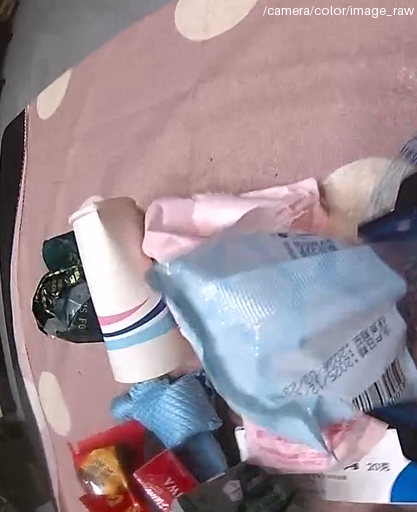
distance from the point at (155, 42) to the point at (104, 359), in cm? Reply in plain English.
A straight line from the point at (155, 42) to the point at (104, 359) would be 23.4cm long.
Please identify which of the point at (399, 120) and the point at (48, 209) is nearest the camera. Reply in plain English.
For the point at (399, 120) versus the point at (48, 209), closer to the camera is the point at (399, 120).
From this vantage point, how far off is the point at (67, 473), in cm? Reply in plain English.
From the lens, the point at (67, 473) is about 35.2cm away.
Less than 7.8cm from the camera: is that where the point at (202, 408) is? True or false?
False.
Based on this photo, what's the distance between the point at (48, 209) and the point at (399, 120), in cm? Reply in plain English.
The distance of the point at (48, 209) from the point at (399, 120) is about 29.0cm.
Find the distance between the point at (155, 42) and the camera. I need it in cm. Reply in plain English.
The distance from the camera to the point at (155, 42) is 23.0cm.
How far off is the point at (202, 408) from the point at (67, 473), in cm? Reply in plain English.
The actual distance between the point at (67, 473) and the point at (202, 408) is close to 28.6cm.
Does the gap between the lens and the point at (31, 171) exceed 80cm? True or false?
False.
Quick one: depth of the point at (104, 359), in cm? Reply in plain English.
From the viewpoint of this photo, the point at (104, 359) is 27.2cm away.
